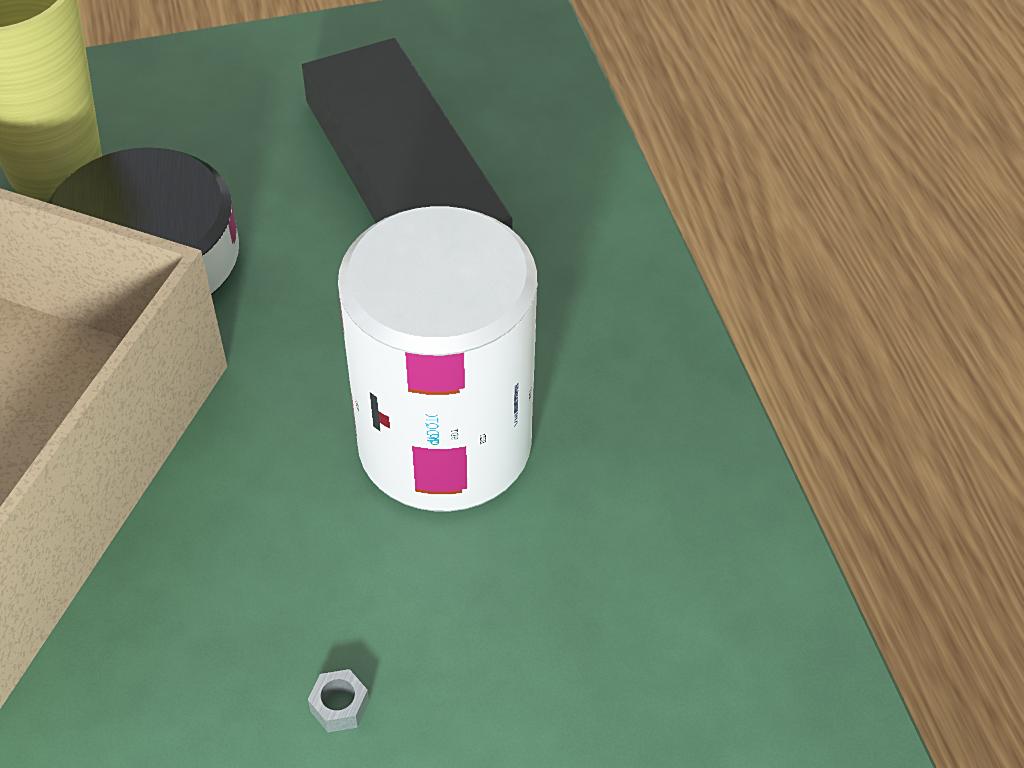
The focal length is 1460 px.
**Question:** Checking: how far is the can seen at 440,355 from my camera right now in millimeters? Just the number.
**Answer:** 521

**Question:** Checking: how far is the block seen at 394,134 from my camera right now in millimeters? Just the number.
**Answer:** 707

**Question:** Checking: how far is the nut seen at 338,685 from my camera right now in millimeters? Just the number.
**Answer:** 550

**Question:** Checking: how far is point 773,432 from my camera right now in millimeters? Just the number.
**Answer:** 632

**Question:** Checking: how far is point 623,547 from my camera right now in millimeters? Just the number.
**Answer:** 595

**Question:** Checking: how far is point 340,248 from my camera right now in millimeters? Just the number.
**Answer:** 697

